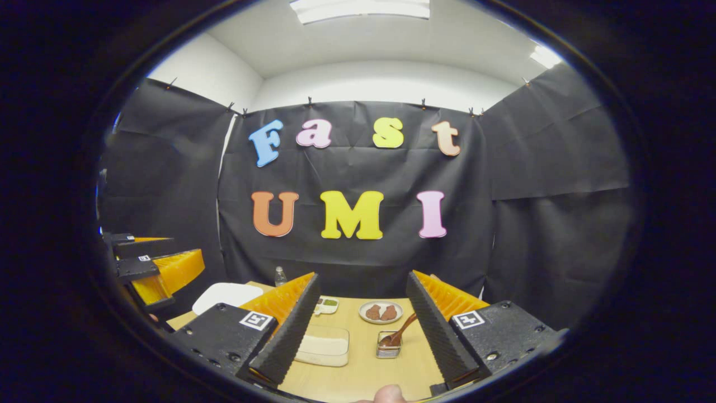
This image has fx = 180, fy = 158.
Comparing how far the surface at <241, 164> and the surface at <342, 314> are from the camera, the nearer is the surface at <342, 314>.
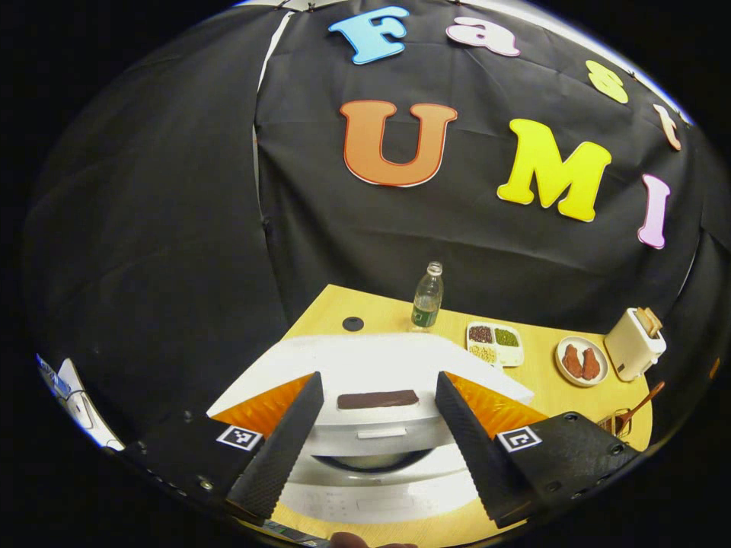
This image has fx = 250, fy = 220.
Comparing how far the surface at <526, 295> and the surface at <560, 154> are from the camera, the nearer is the surface at <560, 154>.
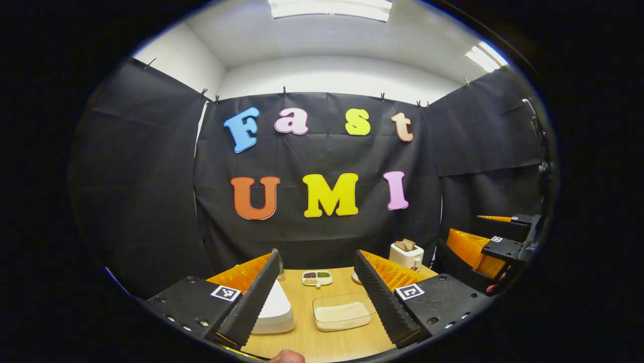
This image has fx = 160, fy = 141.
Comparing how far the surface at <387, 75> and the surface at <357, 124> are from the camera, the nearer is the surface at <357, 124>.
